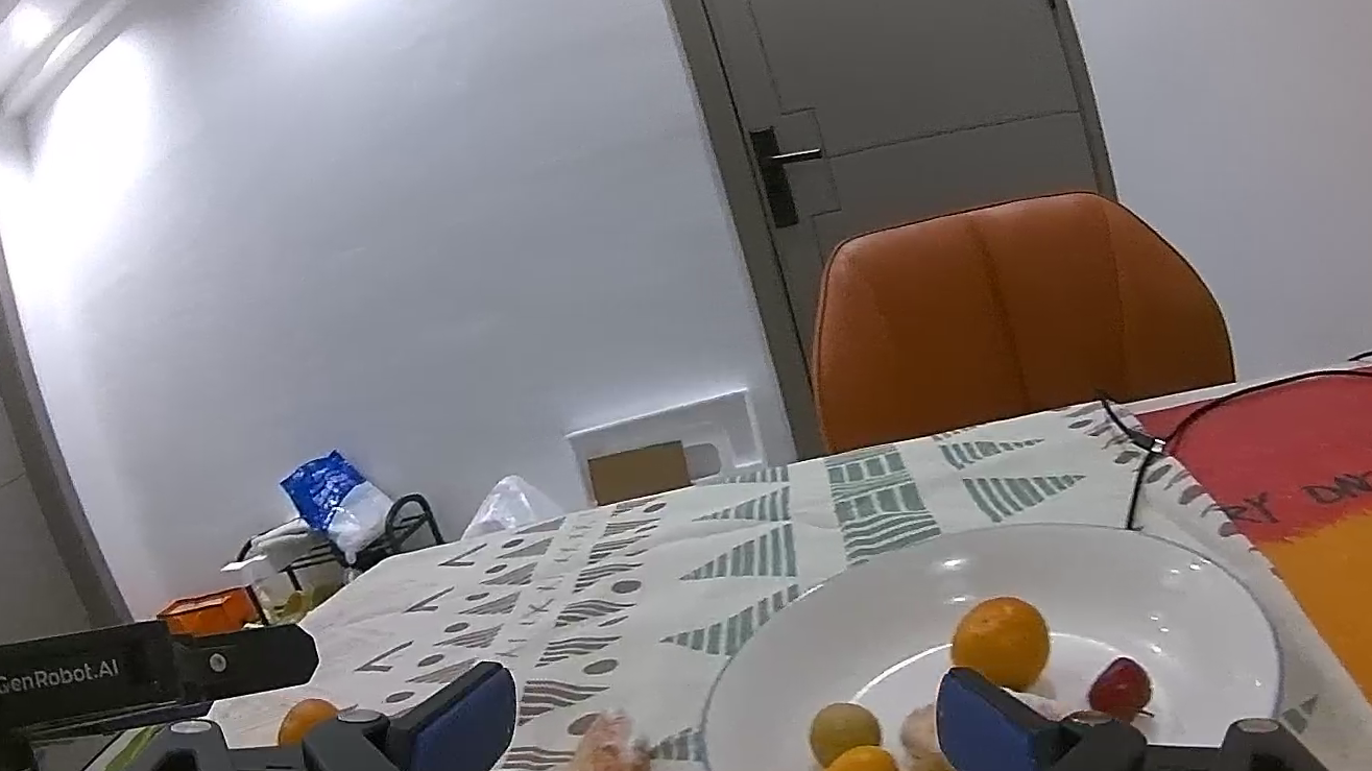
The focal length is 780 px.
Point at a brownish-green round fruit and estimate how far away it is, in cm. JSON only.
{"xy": [842, 724], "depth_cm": 26.8}
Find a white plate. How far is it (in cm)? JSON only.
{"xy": [1114, 593], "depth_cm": 29.1}
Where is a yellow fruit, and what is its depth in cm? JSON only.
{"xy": [999, 640], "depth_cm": 27.5}
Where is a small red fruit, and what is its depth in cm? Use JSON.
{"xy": [1120, 692], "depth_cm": 23.8}
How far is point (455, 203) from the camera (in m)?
1.771
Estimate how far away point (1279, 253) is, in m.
0.950
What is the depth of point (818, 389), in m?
0.782
